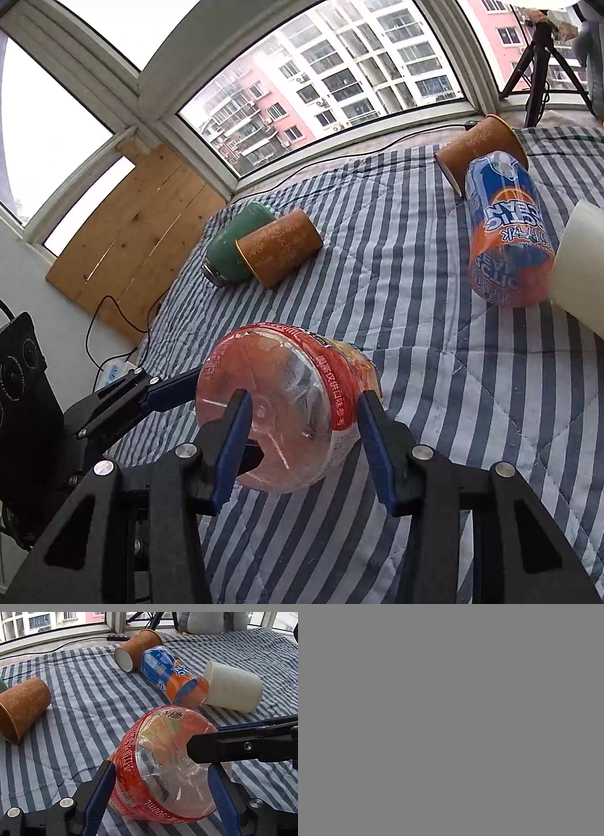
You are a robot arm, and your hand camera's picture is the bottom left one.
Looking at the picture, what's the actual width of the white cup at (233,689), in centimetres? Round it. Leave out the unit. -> 7
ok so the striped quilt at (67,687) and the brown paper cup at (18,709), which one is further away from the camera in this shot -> striped quilt
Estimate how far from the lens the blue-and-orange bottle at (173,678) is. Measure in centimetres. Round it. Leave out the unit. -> 28
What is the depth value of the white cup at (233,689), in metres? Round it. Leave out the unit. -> 0.29
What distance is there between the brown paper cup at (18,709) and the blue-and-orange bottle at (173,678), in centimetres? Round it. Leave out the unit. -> 22
